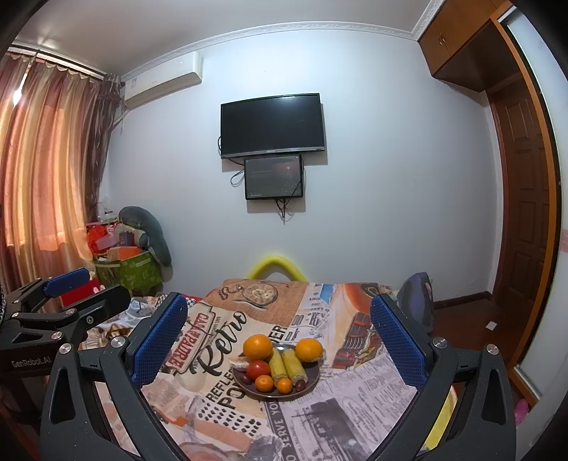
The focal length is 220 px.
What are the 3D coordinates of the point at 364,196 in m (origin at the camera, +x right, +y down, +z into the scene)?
(0.598, -0.269, 1.424)

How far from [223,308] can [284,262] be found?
0.882 metres

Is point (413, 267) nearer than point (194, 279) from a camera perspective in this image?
Yes

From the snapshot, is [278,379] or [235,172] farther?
[235,172]

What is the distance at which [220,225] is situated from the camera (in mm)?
1594

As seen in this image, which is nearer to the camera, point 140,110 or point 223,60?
point 223,60

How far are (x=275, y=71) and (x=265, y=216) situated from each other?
1147 millimetres

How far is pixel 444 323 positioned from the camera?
50.14 inches

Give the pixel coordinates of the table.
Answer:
(355, 418)

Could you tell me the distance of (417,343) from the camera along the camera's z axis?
0.211 ft

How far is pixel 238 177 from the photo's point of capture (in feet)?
5.003

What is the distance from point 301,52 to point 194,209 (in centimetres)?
153.6

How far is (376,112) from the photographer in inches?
51.49

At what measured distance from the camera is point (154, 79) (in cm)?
133.1

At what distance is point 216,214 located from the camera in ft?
5.201

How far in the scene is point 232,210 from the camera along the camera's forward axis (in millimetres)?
1567

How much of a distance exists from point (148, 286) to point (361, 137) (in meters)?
1.958

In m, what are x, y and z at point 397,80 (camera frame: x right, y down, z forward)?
(0.948, -1.222, 1.222)
